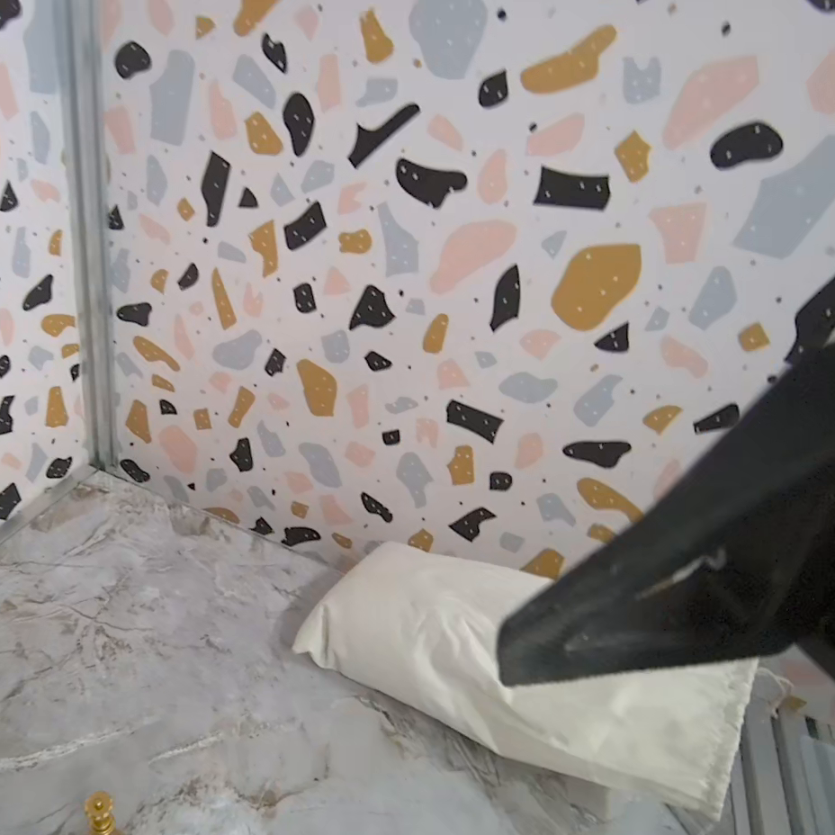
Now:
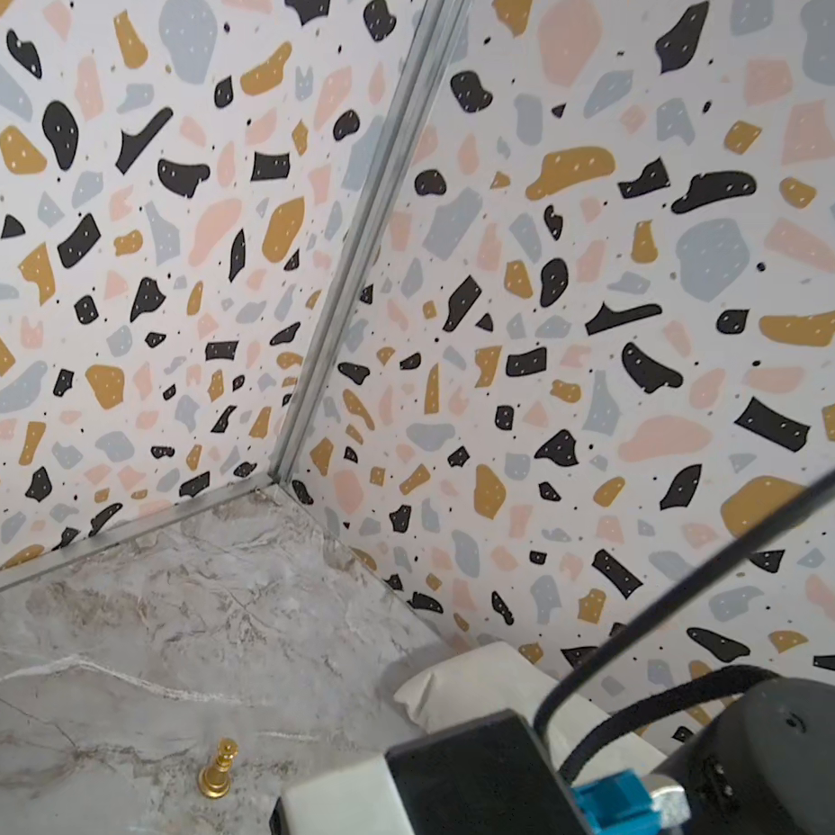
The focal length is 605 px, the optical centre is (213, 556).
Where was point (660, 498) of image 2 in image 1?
[489, 319]
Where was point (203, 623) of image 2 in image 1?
[48, 657]
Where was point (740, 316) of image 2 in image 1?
[500, 80]
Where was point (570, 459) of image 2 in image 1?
[386, 315]
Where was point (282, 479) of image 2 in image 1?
[106, 463]
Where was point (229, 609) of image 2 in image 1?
[77, 628]
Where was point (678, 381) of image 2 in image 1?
[462, 180]
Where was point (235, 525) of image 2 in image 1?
[62, 532]
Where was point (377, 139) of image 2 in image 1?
[52, 23]
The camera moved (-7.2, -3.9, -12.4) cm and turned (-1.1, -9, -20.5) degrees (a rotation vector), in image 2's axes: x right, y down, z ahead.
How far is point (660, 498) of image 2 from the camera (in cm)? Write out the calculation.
Same point in image 1: (489, 319)
Lens distortion: small, but non-square pixels can throw off triangulation
Depth by eye ≈ 60.9 cm
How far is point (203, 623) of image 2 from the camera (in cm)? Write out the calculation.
Same point in image 1: (48, 657)
Lens distortion: small
With the camera's turn undone = (48, 657) rotated by (1.1, 9, 20.5) degrees = (123, 597)
Shift in x = 123 − 203 = -80 px
Pixels from centre = 123 − 213 = -90 px
Depth = (focal length × move right − pixels from centre × move ahead) ÷ shift = (605 × (-7.2) − (-90) × (-12.4)) ÷ (-80) = (-4356 − 1116) ÷ (-80) = -5472 ÷ (-80) = 68.4 cm
